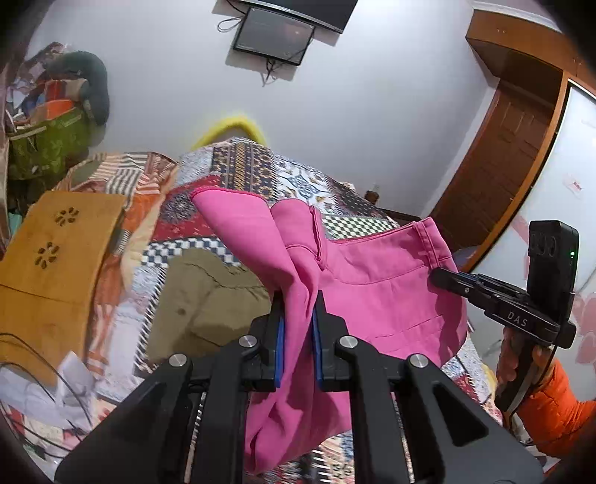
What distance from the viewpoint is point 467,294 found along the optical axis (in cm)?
16.3

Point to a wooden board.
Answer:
[56,238]

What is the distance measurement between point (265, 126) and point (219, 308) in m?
1.288

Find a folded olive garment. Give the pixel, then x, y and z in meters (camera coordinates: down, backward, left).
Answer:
(201,294), at (0.080, -0.305, 0.141)

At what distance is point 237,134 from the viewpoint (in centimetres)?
126.1

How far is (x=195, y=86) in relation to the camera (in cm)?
98.7

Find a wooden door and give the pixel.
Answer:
(499, 156)

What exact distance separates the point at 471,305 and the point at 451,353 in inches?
59.32

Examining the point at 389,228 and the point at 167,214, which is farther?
the point at 389,228

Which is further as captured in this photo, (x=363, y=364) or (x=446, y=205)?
(x=446, y=205)

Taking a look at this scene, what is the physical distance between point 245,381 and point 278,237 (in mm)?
77

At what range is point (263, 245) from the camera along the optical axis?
113 millimetres

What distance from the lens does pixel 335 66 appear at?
111.7 cm

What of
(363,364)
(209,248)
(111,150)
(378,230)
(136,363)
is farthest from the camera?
(111,150)

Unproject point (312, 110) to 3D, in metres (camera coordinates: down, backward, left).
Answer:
(-0.831, -1.308, -0.086)

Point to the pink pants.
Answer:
(380, 294)

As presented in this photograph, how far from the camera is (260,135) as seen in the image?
132.3cm

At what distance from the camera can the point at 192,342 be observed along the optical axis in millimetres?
249

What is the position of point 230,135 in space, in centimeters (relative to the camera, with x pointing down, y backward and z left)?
(-63.8, -125.3, 41.7)

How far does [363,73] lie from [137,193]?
1.467m

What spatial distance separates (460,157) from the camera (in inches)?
72.07
